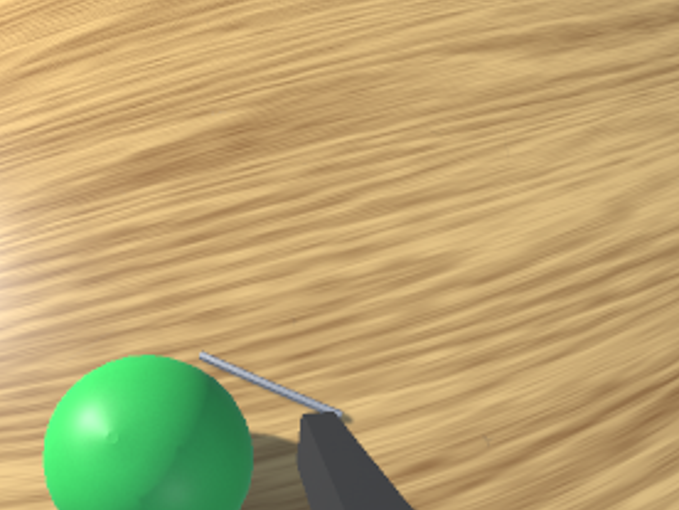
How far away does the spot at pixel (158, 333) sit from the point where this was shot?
21.9 cm
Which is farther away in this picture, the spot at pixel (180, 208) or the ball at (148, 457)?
the spot at pixel (180, 208)
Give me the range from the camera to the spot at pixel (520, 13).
31.7 cm
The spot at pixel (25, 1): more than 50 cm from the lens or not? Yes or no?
no
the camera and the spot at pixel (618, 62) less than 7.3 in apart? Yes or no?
no
